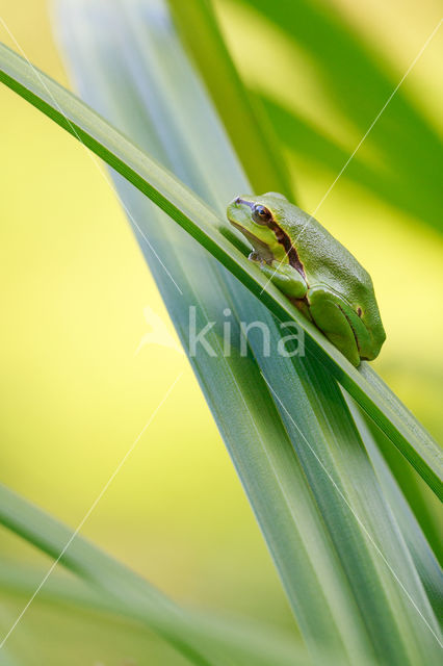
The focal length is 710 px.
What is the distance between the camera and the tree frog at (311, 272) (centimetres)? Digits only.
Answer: 13.4
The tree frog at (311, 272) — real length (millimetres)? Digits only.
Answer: 38
